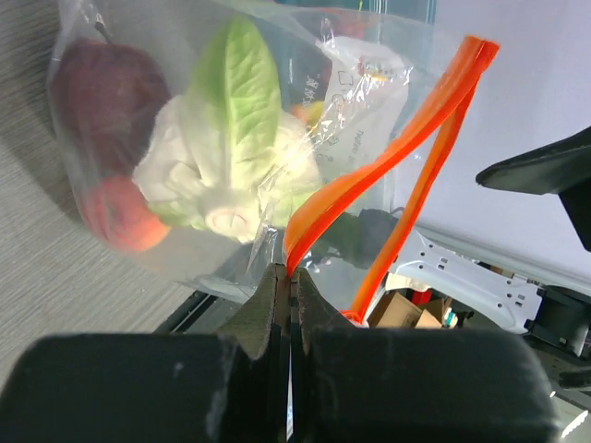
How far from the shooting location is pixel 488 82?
61.0 cm

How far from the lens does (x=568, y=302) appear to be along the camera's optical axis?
1.468 feet

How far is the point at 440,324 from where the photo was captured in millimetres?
1405

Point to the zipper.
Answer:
(365, 180)

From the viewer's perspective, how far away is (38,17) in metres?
0.23

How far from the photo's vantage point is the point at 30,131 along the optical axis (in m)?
0.25

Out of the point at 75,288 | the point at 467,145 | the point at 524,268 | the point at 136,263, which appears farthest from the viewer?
the point at 524,268

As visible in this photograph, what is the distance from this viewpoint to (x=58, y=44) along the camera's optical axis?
0.796 ft

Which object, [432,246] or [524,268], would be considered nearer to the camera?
[432,246]

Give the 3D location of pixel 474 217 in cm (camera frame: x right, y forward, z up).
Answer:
(39.6, 80.3, 1.4)

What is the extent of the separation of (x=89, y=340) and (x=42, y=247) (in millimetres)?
303

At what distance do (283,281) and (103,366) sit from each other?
0.09 meters

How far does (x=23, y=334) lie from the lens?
0.947 feet

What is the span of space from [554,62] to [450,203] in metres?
0.34

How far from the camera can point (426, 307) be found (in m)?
1.55

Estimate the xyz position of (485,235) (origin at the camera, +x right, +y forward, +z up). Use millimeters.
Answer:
(428, 816, -28)

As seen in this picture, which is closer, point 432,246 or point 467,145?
point 432,246

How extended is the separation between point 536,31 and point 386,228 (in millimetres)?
366
